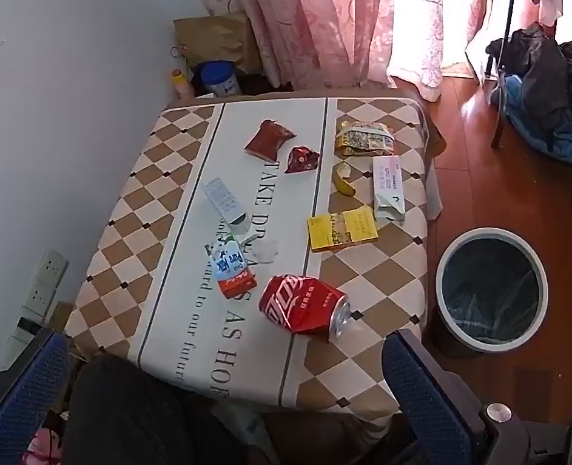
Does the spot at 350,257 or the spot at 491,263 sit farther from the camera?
the spot at 491,263
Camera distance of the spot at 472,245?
72 cm
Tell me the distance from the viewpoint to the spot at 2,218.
71 cm
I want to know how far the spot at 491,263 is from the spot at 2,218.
114 cm
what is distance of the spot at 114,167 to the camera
108 cm
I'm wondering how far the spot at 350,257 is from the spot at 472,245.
34 cm
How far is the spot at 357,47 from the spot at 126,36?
77 cm
